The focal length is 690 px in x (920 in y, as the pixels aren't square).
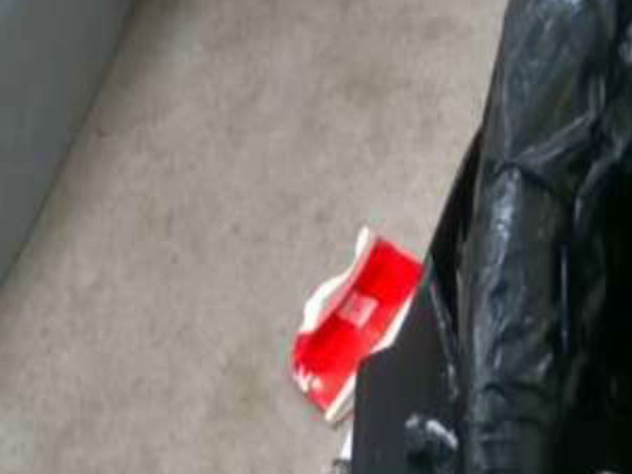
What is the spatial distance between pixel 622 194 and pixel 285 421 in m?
0.514

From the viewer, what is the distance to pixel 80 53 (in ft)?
3.212

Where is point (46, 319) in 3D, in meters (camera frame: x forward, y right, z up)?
(0.758, -0.288, -0.068)

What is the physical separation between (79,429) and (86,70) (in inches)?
18.36

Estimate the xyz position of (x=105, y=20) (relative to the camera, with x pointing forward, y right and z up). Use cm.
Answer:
(105.6, -30.3, 23.3)

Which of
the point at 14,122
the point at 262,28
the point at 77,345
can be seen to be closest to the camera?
the point at 77,345

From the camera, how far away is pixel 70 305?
76.3 centimetres

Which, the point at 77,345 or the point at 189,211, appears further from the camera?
the point at 189,211

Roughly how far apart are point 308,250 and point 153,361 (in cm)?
18.3

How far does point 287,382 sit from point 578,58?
0.536m

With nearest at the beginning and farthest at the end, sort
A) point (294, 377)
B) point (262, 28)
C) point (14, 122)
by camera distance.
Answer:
1. point (294, 377)
2. point (14, 122)
3. point (262, 28)

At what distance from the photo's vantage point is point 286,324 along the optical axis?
68.1cm

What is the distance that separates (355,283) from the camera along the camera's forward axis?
0.653 metres

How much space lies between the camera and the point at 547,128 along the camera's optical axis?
117mm

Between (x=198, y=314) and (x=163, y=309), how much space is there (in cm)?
4.3

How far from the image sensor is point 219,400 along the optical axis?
2.096 ft

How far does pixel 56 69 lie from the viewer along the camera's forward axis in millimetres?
913

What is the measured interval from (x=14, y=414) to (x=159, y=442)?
16.2cm

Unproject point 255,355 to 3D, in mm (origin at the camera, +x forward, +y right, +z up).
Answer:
(665, -57, -87)

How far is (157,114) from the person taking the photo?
3.187 feet

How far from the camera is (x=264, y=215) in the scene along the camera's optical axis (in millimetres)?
796

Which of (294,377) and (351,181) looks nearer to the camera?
(294,377)

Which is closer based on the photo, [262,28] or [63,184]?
[63,184]
